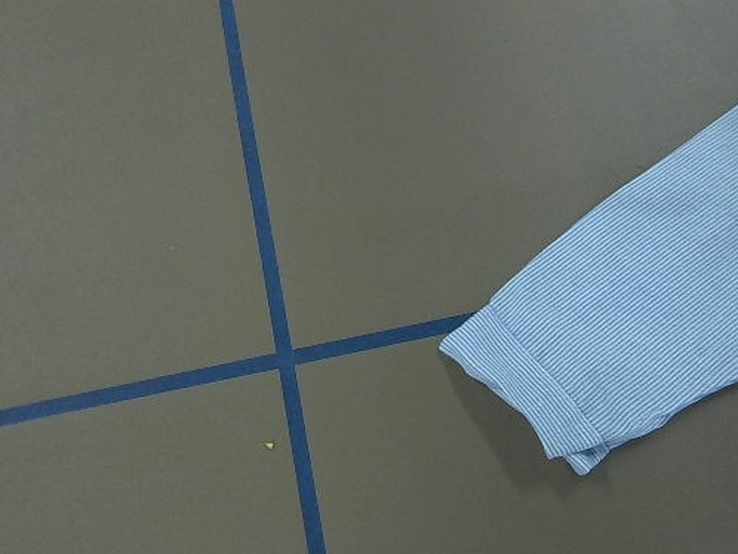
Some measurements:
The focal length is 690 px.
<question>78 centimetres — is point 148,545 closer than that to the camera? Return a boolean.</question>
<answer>true</answer>
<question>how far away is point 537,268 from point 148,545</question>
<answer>28.9 centimetres</answer>
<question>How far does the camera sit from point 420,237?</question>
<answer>45.4 centimetres</answer>
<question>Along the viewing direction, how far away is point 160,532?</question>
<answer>41.1 centimetres</answer>
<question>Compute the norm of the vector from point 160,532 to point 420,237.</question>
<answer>23.9 centimetres</answer>
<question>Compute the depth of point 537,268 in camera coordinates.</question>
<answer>44.3 centimetres</answer>
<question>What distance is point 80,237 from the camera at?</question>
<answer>46.3 centimetres</answer>
